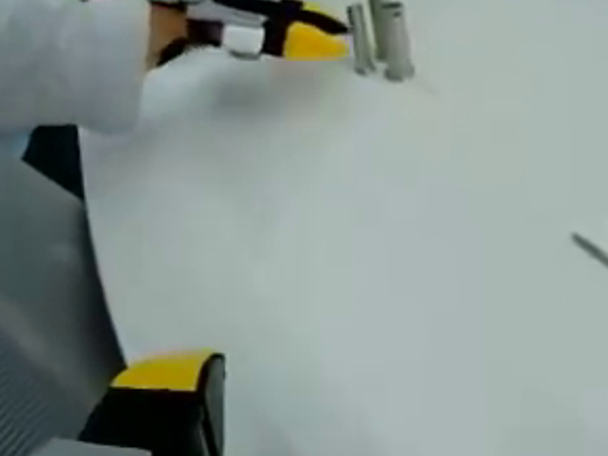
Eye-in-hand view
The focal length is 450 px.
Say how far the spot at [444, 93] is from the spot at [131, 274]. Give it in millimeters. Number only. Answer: 269
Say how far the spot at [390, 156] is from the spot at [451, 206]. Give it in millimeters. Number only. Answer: 63
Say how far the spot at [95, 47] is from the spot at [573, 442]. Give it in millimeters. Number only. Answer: 390
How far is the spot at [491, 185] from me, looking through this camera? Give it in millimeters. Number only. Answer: 248
